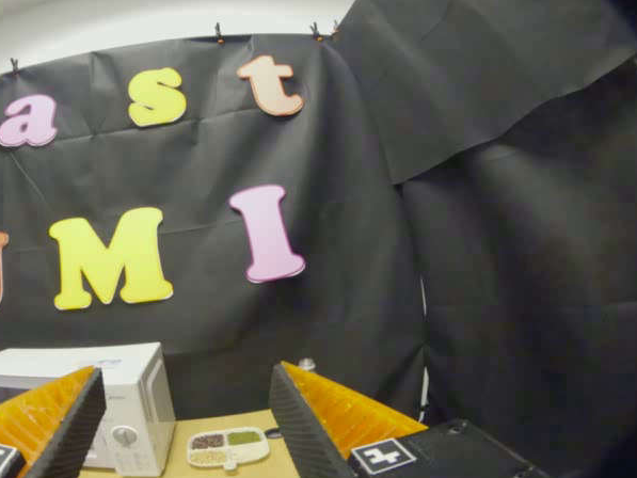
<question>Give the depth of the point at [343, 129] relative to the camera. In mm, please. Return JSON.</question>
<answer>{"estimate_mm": 1027}</answer>
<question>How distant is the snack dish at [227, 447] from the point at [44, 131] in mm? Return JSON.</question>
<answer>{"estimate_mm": 1134}</answer>
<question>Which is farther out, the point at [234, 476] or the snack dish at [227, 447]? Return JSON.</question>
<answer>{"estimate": "snack dish at [227, 447]"}</answer>
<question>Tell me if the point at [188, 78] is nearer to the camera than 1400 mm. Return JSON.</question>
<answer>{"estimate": true}</answer>
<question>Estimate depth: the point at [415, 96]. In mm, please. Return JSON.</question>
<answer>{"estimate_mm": 854}</answer>
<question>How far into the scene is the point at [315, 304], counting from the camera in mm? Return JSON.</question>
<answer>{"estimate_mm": 934}</answer>
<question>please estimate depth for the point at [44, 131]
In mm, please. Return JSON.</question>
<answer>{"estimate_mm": 758}</answer>
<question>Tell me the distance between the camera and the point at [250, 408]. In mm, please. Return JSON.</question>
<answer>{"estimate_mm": 825}</answer>
